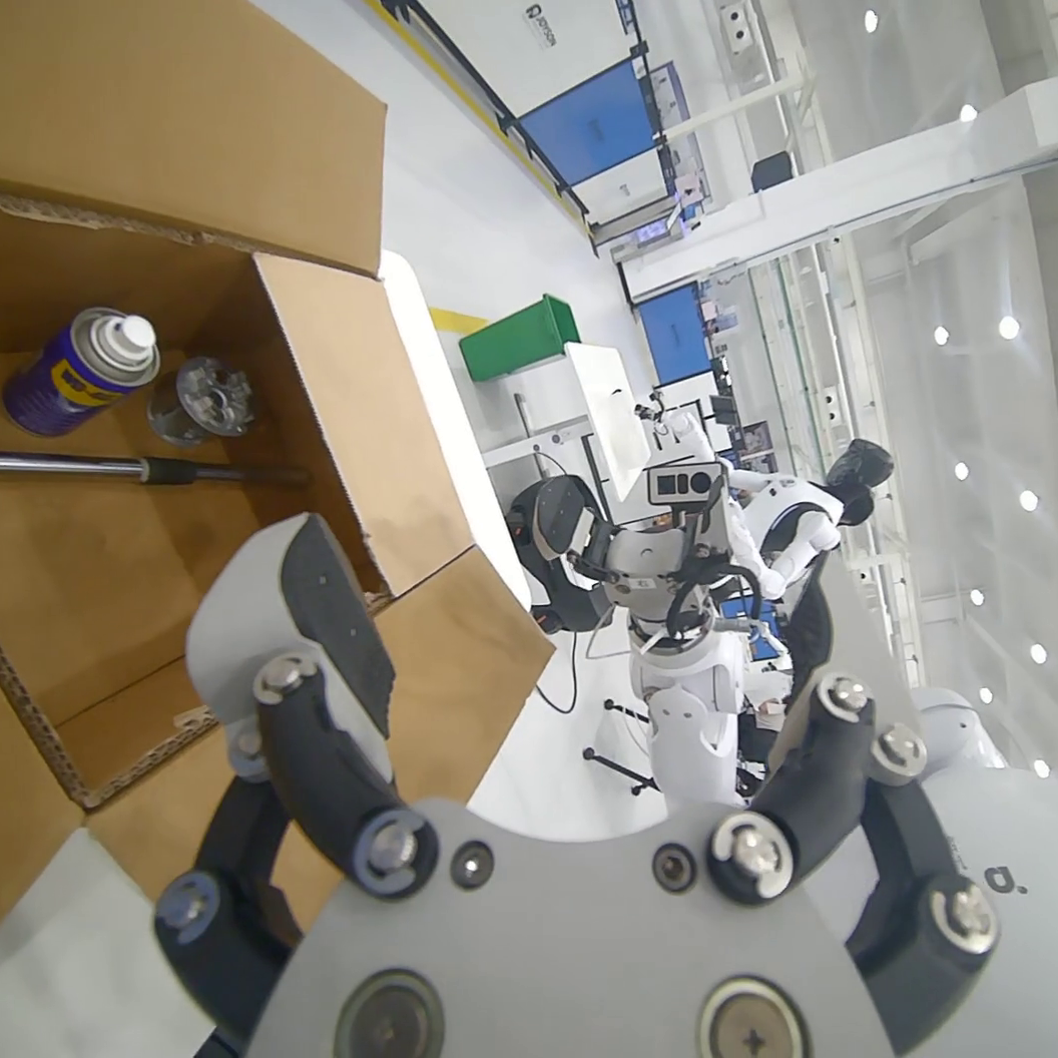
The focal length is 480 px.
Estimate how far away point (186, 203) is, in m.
0.226
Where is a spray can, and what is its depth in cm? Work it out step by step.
Position in the image: (78, 371)
Endpoints: (57, 333), (104, 408)
Apparent size = sqrt((104 - 57)**2 + (408 - 333)**2) = 89 px
Physical size ~ 4.1 cm
Distance from the camera = focal length * physical size / apparent size = 480 * 4.1 / 89 = 22.1 cm
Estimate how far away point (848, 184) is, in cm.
412.7
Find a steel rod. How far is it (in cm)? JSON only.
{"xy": [119, 469], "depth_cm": 30.1}
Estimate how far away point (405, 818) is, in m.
0.062
